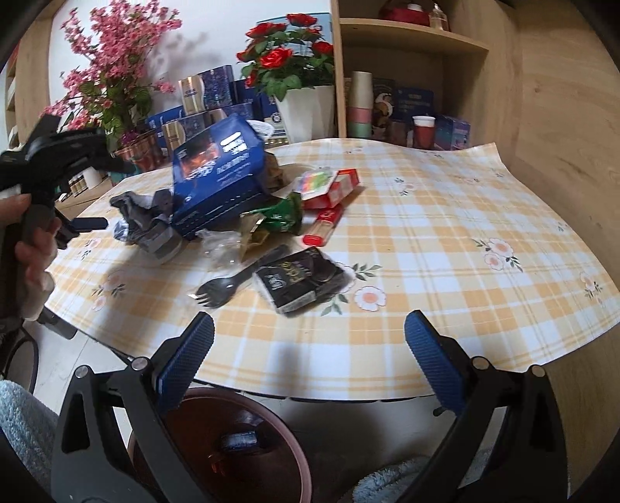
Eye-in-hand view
> How wide does the small dark packet measure?
a. 0.122 metres
b. 0.064 metres
c. 0.232 metres
d. 0.441 metres
b
> How far is the small dark packet from me, looking through this camera?
a. 0.105 metres
b. 0.185 metres
b
